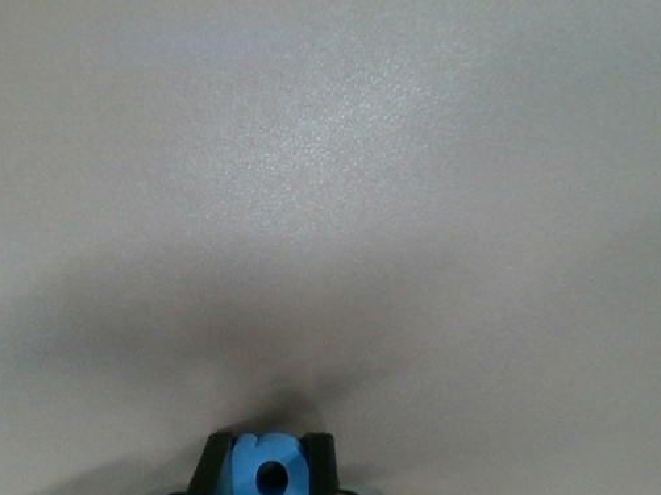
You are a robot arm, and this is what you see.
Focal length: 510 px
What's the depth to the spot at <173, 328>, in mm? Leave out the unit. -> 148
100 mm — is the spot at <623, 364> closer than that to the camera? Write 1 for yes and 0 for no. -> 0
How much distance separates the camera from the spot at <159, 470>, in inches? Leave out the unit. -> 5.8
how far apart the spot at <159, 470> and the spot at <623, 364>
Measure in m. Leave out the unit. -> 0.148
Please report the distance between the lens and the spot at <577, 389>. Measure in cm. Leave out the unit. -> 16.1
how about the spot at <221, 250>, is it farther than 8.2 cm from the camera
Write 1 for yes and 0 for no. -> 1
